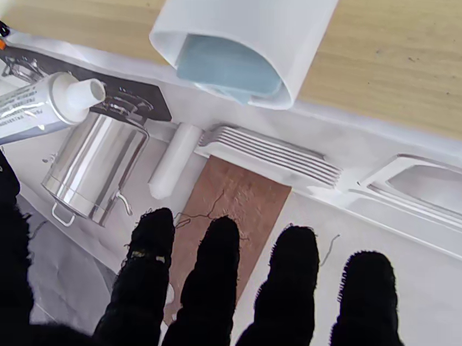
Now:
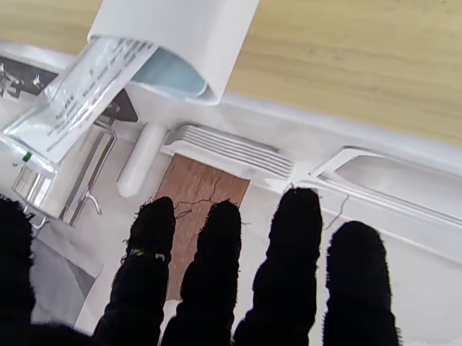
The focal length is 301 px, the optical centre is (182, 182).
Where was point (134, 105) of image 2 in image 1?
[168, 104]
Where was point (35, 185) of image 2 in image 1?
[65, 182]
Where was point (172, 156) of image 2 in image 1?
[208, 158]
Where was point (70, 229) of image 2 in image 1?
[99, 228]
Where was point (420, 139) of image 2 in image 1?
out of view
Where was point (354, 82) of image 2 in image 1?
[423, 86]
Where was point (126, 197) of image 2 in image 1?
[157, 199]
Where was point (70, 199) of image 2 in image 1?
[100, 198]
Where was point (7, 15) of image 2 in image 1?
[44, 11]
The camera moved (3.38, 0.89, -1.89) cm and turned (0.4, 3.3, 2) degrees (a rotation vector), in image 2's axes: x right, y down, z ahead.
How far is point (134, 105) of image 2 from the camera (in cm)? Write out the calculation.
In image 1: (168, 104)
Lens distortion: small
Corrected for the turn = (168, 104) rotated by (-0.4, -3.3, -2) degrees = (148, 107)
Shift in x = 148 − 134 = 14 px
Pixels from centre = 148 − 182 = -34 px
Depth = (focal length × move right − pixels from centre × move ahead) ÷ shift = (301 × 3.38 − (-34) × (-1.89)) ÷ 14 = (1017.38 − 64.26) ÷ 14 = 953.12 ÷ 14 = 68.1 cm
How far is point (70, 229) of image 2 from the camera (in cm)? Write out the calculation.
In image 1: (99, 228)
Lens distortion: small
Corrected for the turn = (99, 228) rotated by (-0.4, -3.3, -2) degrees = (82, 234)
Shift in x = 82 − 70 = 12 px
Pixels from centre = 82 − 182 = -100 px
Depth = (focal length × move right − pixels from centre × move ahead) ÷ shift = (301 × 3.38 − (-100) × (-1.89)) ÷ 12 = (1017.38 − 189) ÷ 12 = 828.38 ÷ 12 = 69.0 cm
